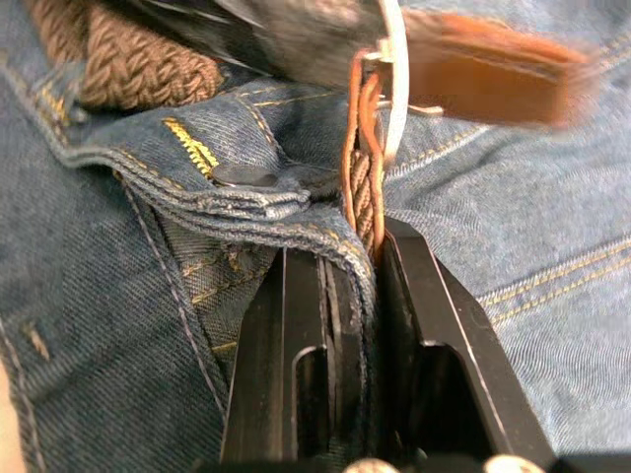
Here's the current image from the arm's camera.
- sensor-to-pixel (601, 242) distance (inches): 5.3
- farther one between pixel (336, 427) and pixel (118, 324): pixel (118, 324)
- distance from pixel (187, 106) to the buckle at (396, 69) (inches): 2.2
